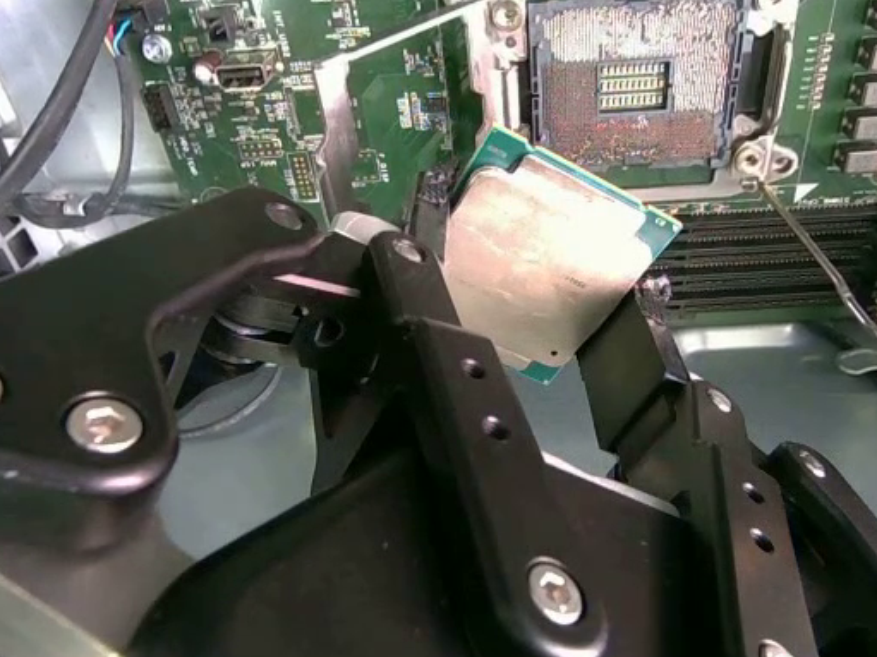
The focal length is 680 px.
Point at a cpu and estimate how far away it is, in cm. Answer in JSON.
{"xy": [553, 254], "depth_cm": 14.5}
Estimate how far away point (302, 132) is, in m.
0.207
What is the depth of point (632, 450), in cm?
12.5
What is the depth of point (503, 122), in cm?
19.7
